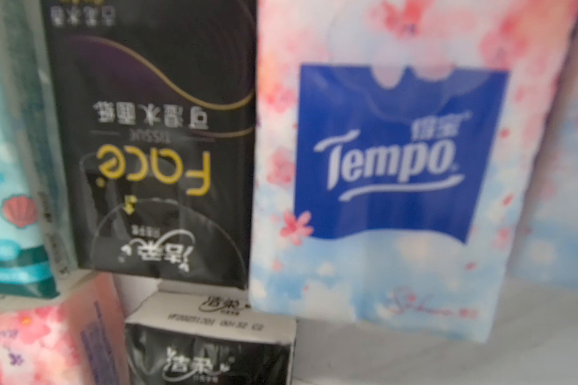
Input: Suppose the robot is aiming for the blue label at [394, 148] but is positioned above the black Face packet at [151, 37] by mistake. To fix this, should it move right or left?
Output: Right
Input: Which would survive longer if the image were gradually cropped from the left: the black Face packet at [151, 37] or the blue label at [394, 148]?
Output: The blue label
